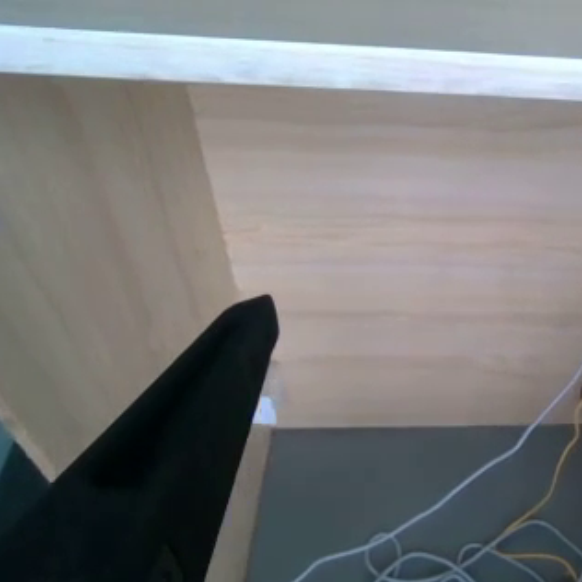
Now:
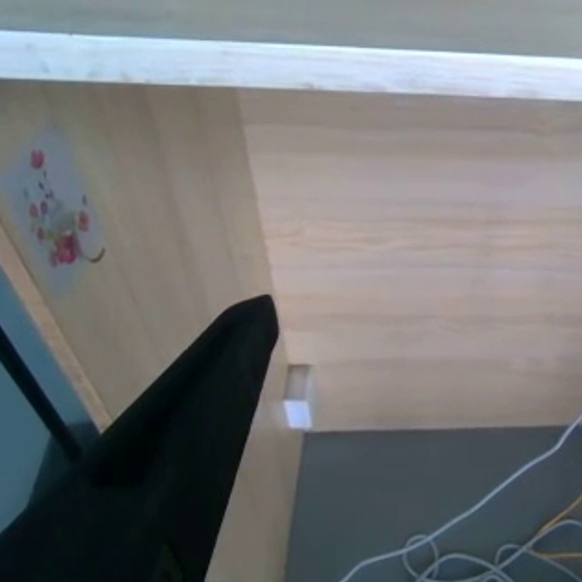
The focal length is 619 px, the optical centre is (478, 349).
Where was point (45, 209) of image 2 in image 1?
out of view
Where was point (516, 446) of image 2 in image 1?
[480, 444]
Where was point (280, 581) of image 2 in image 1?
[240, 577]
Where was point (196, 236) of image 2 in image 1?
[129, 230]
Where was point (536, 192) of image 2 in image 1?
[495, 190]
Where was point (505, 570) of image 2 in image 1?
[467, 569]
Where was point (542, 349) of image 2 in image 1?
[508, 347]
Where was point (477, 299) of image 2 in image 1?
[440, 297]
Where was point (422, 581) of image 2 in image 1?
[383, 579]
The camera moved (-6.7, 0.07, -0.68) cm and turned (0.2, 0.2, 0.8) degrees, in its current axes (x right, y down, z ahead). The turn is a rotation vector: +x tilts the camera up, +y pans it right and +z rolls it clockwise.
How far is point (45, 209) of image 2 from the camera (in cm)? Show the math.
Same point in image 1: out of view, so can't triangulate
Estimated depth ≈ 35.1 cm
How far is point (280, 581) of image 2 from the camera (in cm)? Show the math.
Same point in image 1: (240, 577)
Lens distortion: small
Without the rotation = (240, 577) rotated by (-0.2, -0.2, -0.8) degrees = (240, 583)
Parallax in x = 240 − 280 = -40 px
Pixels from centre = 240 − 478 = -238 px
Depth = (focal length × move right − pixels from centre × move ahead) ÷ parallax = (619 × (-6.7) − (-238) × (-0.68)) ÷ (-40) = (-4147.3 − 161.84) ÷ (-40) = -4309.14 ÷ (-40) = 107.7 cm
